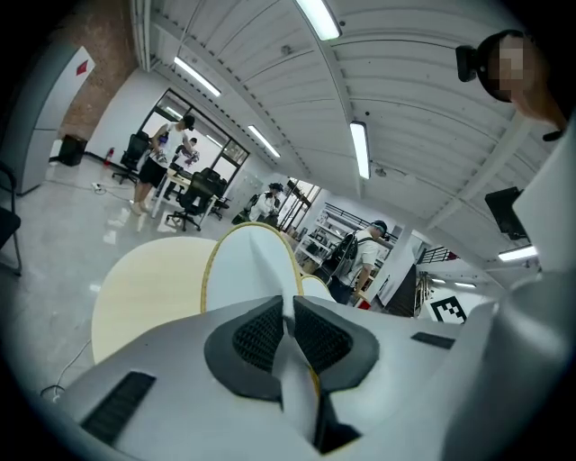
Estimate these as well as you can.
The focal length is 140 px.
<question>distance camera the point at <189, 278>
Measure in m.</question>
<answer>0.38</answer>
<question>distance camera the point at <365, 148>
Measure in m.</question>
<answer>1.64</answer>
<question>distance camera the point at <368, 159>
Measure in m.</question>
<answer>1.85</answer>
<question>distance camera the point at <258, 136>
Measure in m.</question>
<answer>3.02</answer>
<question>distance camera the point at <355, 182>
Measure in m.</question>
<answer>3.36</answer>
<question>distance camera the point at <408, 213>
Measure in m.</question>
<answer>2.82</answer>
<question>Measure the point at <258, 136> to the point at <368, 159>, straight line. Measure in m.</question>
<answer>2.66</answer>
